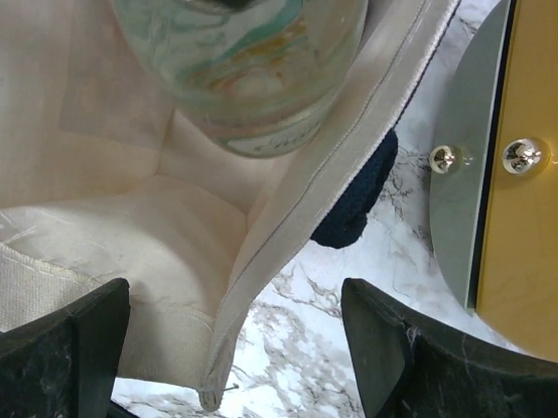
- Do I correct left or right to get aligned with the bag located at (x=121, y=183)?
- left
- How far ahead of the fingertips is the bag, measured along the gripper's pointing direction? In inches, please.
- around 5.3 inches
